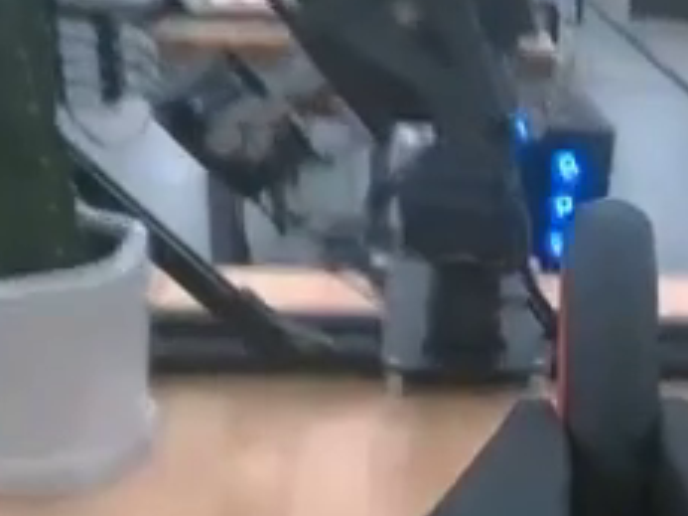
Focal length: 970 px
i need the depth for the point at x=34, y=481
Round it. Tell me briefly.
The point at x=34, y=481 sits about 24 inches away.
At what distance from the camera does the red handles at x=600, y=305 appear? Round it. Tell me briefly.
Depth: 4 inches.
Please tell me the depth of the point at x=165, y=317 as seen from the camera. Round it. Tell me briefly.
Approximately 31 inches.
